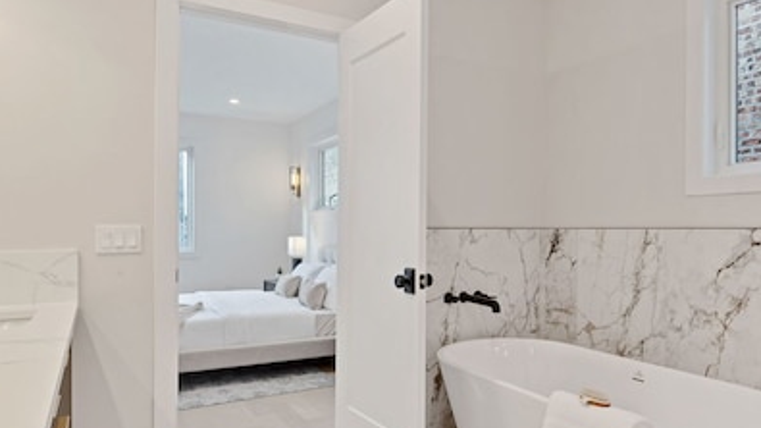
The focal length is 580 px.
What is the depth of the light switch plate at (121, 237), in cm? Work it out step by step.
Edge pixels: (94, 239), (142, 239)
Physical size: about 18.7 cm
Size in the image = 142 - 94 = 48 px
Distance from the camera = focal length * physical size / size in the image = 580 * 18.7 / 48 = 226.0 cm
